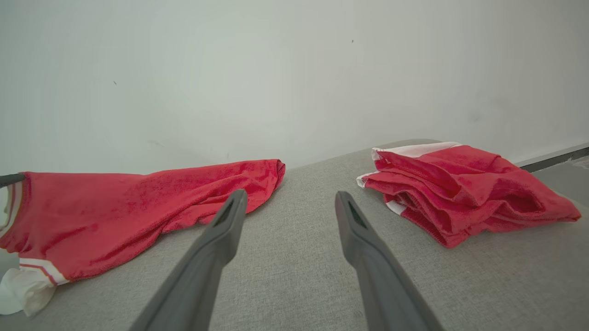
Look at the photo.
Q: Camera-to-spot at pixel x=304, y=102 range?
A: 587 millimeters.
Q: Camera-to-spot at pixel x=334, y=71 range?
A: 563 millimeters.
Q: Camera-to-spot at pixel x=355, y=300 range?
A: 185 millimeters.
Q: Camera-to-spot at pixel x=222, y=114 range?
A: 576 millimeters.
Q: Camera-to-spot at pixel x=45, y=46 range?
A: 470 millimeters.
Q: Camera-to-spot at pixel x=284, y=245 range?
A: 252 millimeters.
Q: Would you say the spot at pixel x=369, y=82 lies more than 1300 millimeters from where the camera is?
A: No.
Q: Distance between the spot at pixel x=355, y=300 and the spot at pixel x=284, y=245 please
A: 93 millimeters.
